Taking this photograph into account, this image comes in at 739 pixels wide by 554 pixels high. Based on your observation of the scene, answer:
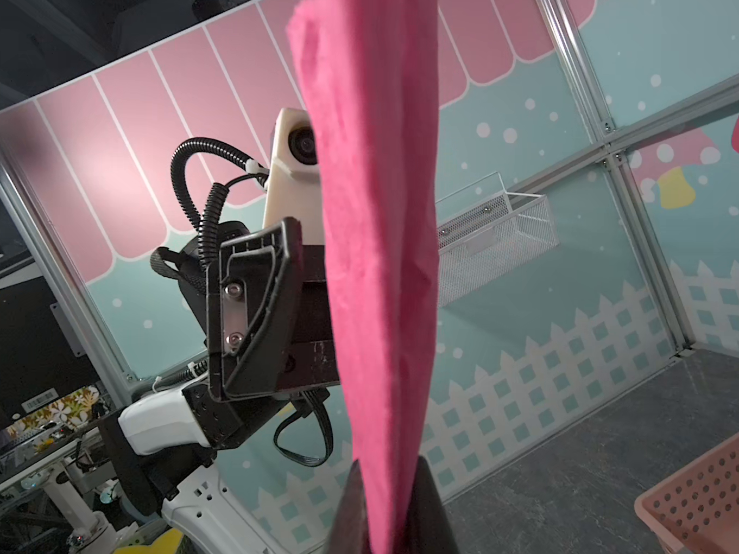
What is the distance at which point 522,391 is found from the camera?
2.427ft

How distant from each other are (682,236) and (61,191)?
113.7cm

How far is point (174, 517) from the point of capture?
1.383ft

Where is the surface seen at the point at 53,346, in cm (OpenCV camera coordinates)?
(-62.8, 13.1, 77.0)

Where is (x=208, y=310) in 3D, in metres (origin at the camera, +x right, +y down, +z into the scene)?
(-0.080, 0.016, 0.189)

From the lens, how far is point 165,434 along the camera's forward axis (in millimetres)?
380

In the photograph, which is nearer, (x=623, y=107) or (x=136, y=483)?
(x=136, y=483)

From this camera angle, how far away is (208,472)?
1.472 feet

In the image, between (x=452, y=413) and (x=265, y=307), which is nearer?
(x=265, y=307)

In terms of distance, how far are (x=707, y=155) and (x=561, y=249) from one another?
0.869ft

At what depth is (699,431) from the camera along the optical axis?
1.696 feet

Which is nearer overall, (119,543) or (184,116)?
(184,116)

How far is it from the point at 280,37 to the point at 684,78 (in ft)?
2.253

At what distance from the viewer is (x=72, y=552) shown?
1051 mm

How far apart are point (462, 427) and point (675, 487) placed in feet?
1.270

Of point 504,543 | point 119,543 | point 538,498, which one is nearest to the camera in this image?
point 504,543

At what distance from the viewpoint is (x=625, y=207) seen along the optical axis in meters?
0.720

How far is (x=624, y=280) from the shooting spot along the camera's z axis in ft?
2.429

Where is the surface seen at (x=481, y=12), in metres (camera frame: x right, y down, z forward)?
(0.224, -0.491, 0.708)

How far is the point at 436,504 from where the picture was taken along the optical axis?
74 millimetres

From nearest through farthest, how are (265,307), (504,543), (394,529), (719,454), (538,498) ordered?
1. (394,529)
2. (265,307)
3. (719,454)
4. (504,543)
5. (538,498)

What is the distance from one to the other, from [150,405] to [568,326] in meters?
0.731

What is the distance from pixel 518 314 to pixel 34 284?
96.6 cm
